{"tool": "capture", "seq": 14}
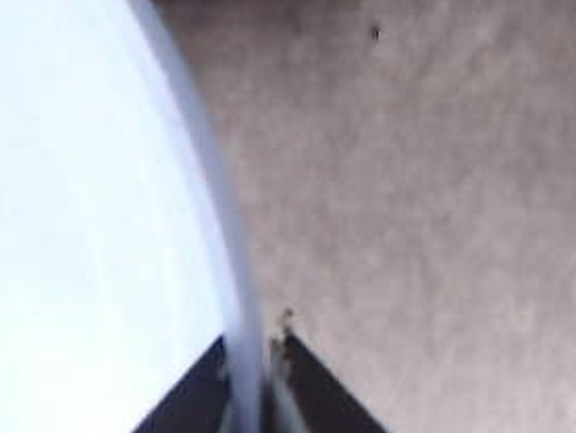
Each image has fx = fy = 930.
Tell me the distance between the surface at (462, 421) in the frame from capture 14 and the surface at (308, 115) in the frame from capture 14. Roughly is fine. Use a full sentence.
In the real scene, the surface at (462, 421) in the frame from capture 14 and the surface at (308, 115) in the frame from capture 14 are separated by 9 centimetres, point to point.

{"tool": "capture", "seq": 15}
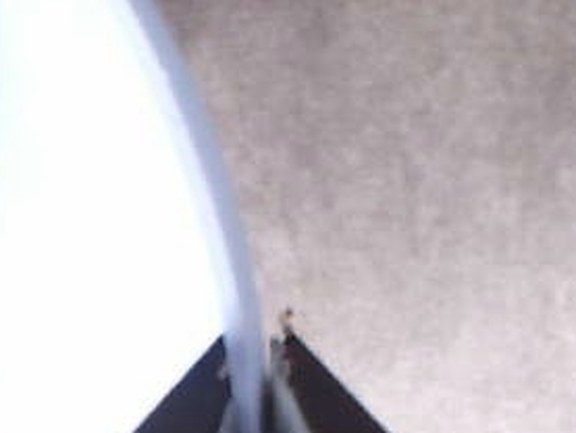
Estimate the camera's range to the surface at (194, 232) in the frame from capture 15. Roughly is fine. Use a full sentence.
As far as I can tell, the surface at (194, 232) in the frame from capture 15 is 14 centimetres from the camera.

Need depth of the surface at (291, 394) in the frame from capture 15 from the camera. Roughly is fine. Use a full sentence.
The distance from the camera to the surface at (291, 394) in the frame from capture 15 is 11 centimetres.

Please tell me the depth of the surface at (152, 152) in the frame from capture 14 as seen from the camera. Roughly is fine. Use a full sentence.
The distance from the camera to the surface at (152, 152) in the frame from capture 14 is 14 centimetres.

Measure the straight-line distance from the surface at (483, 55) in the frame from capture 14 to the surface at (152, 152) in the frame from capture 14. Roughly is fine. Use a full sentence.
The surface at (483, 55) in the frame from capture 14 and the surface at (152, 152) in the frame from capture 14 sit about 13 centimetres from each other.

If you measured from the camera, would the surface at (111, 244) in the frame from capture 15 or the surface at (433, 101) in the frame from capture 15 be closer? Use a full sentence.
Depth-wise, of the surface at (111, 244) in the frame from capture 15 and the surface at (433, 101) in the frame from capture 15, the nearer is the surface at (111, 244) in the frame from capture 15.

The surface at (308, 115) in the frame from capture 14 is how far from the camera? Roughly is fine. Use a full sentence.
The surface at (308, 115) in the frame from capture 14 appears at a camera distance of 26 centimetres.

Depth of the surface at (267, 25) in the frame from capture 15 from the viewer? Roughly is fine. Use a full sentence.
The surface at (267, 25) in the frame from capture 15 has a depth from the camera of 25 centimetres.

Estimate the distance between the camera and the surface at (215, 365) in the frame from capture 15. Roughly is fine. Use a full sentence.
Looking through the camera, the surface at (215, 365) in the frame from capture 15 is about 12 centimetres away.

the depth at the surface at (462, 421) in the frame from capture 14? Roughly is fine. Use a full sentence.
From where the picture was taken, the surface at (462, 421) in the frame from capture 14 is about 24 centimetres away.

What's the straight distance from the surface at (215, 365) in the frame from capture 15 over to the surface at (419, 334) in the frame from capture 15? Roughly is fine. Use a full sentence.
From the surface at (215, 365) in the frame from capture 15 to the surface at (419, 334) in the frame from capture 15 it is 13 centimetres.

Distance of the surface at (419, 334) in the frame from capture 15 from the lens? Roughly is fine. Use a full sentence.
The camera sees the surface at (419, 334) in the frame from capture 15 at a depth of 24 centimetres.

